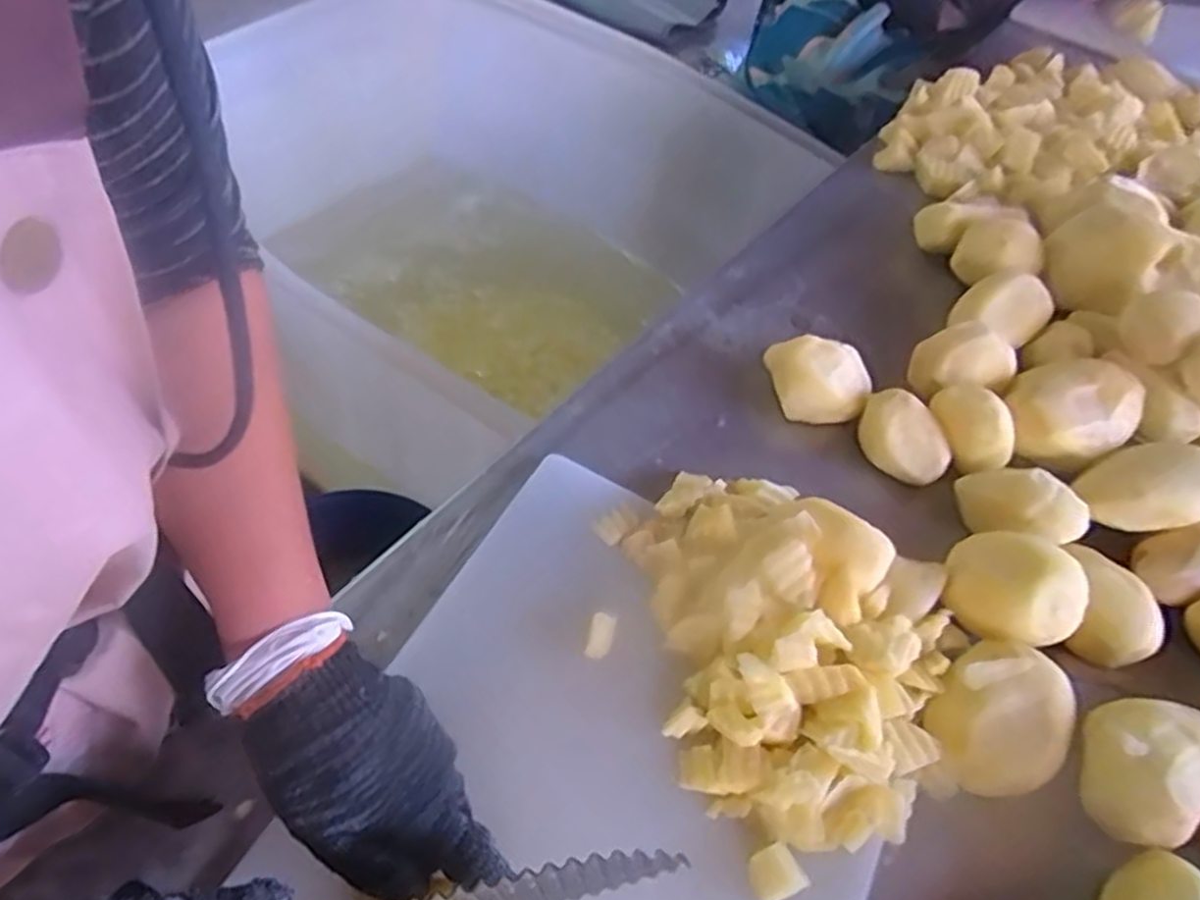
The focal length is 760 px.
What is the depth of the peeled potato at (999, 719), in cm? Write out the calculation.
Edges: (998, 640), (998, 797)
Real span ≈ 8.2 cm
Span in the image = 797 − 640 = 157 px
Distance = focal length × real span / span in the image = 760 × 8.2 / 157 = 39.7 cm
